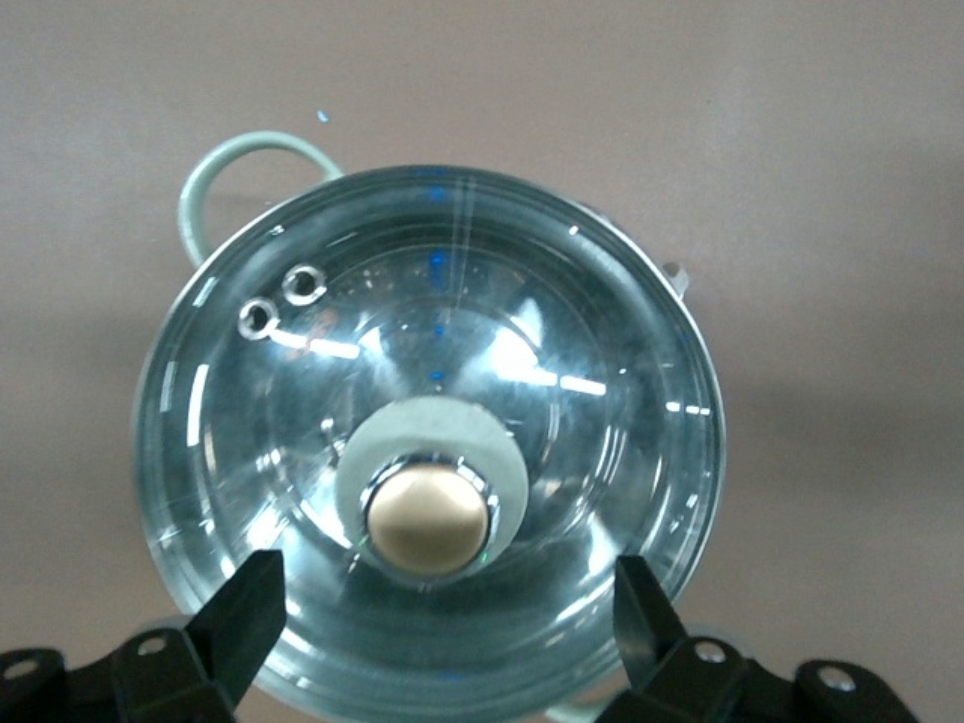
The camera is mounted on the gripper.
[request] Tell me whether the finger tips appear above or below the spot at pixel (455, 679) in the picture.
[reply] Above
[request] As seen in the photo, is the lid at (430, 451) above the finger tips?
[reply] Yes
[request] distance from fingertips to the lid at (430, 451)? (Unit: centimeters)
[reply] About 4.4cm
